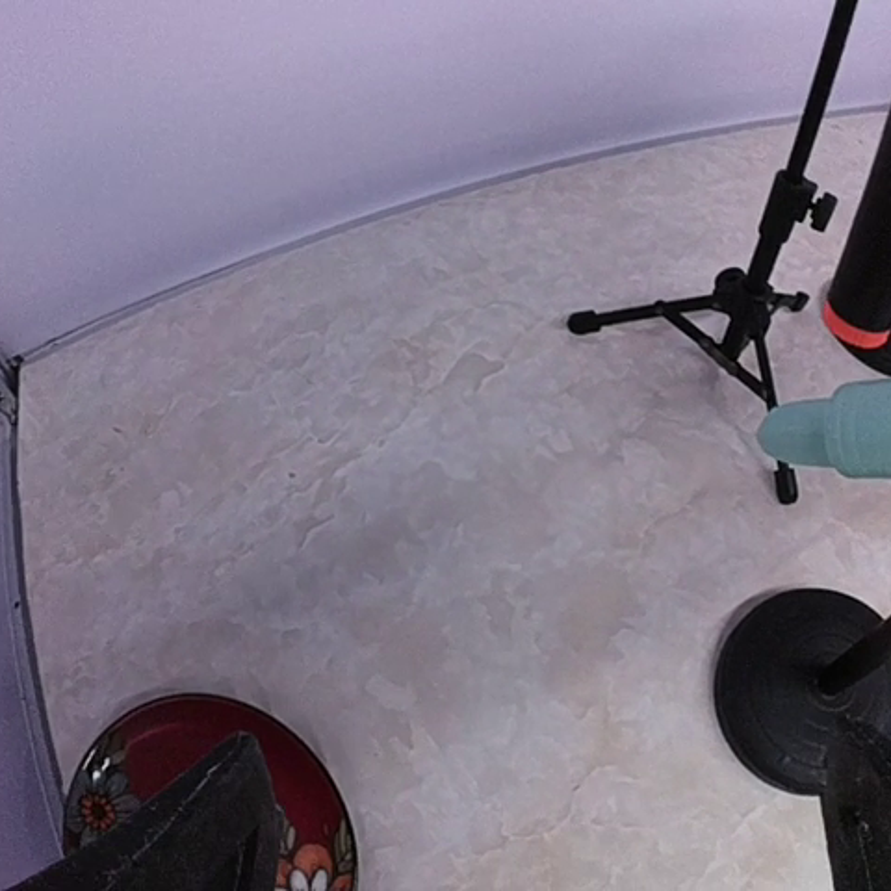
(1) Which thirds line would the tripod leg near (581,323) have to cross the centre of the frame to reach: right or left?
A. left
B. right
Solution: A
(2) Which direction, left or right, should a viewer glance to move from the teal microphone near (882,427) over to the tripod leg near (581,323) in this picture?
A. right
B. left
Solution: B
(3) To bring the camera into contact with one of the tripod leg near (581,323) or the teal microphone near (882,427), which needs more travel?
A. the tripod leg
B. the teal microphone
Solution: A
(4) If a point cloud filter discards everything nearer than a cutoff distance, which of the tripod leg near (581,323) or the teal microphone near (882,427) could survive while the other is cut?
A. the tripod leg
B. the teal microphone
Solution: A
